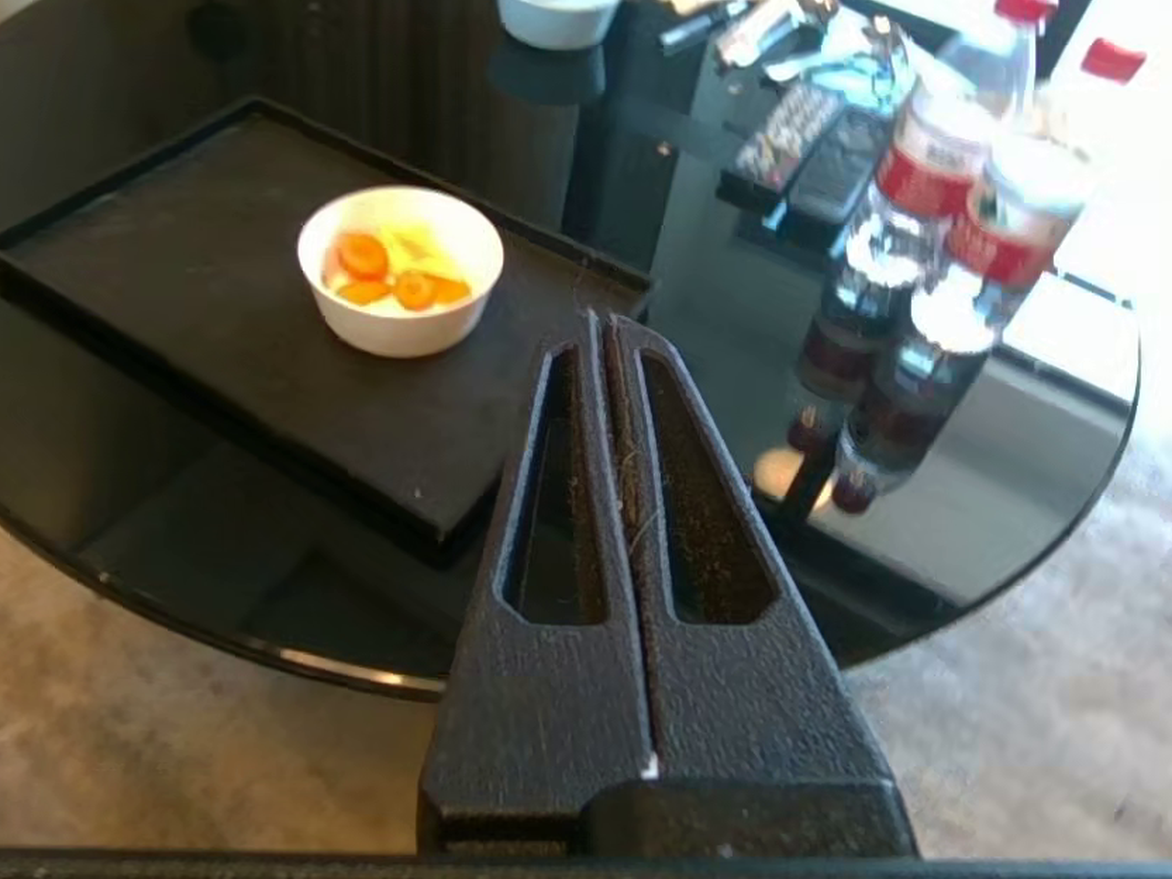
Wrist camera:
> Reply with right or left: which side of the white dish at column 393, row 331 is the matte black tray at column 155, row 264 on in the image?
left
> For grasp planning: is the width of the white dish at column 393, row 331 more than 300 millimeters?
no
